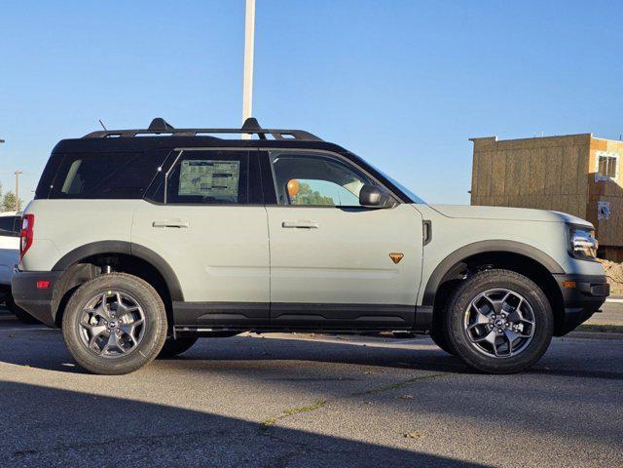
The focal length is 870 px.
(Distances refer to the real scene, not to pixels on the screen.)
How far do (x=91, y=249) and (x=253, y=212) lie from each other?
1.37 m

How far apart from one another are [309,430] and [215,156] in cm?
317

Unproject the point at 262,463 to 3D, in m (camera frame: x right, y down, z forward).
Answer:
(-0.23, 1.09, 4.14)

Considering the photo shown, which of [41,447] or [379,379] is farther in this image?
[379,379]

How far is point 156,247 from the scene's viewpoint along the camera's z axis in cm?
712

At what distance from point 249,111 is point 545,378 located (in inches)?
279

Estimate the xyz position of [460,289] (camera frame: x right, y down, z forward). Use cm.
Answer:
(122, 45, 712)

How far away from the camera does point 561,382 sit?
674cm

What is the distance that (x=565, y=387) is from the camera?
649cm

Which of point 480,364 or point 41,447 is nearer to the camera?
point 41,447

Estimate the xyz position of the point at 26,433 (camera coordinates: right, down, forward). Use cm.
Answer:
(-157, 110, 479)

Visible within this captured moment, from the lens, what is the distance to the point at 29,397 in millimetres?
5914

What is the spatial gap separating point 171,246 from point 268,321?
1.00m

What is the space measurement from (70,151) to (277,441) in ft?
12.6

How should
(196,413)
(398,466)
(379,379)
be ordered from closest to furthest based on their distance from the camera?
(398,466) → (196,413) → (379,379)

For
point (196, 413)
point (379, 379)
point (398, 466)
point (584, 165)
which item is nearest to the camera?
point (398, 466)

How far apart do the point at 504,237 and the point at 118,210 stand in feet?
10.5

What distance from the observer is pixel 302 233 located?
7.06 metres

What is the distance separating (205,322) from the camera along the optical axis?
7141 millimetres

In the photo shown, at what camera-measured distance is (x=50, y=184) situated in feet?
24.0

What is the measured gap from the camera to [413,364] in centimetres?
795

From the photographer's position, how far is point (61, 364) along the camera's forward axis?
25.4ft

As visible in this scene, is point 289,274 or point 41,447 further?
point 289,274
